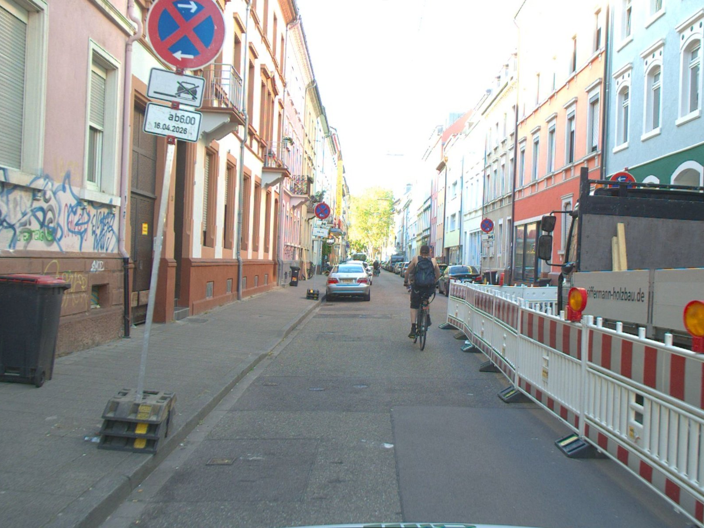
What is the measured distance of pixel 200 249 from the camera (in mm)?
16795

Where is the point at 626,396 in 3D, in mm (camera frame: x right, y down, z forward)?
(2003, 921, 5112)

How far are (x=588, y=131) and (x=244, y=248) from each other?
13.1 m

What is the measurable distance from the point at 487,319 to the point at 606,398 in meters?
5.59

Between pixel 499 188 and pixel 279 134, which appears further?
pixel 499 188

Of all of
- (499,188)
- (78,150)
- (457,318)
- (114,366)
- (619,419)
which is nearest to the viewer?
(619,419)

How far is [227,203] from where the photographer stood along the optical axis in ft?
64.7

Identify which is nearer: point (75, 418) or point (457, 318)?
point (75, 418)

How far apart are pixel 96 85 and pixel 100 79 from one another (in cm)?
20

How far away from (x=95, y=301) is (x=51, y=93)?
3201 mm

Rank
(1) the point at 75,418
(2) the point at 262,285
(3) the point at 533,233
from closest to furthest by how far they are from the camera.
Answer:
(1) the point at 75,418, (2) the point at 262,285, (3) the point at 533,233

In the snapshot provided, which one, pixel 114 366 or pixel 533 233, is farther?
pixel 533 233

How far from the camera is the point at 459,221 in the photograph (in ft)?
195

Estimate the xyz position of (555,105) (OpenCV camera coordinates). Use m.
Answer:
(8.85, -6.55, 30.44)

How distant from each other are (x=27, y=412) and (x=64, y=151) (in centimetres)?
403

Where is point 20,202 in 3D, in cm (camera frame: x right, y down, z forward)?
(-362, -64, 792)

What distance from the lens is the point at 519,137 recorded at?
3763 centimetres

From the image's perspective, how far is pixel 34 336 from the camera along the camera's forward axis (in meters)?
7.09

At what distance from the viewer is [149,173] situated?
1339 centimetres

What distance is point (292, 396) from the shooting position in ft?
26.2

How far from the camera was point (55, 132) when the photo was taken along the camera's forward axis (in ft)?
28.8

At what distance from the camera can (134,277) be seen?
11.9 metres

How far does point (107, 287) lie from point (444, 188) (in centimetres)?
6224
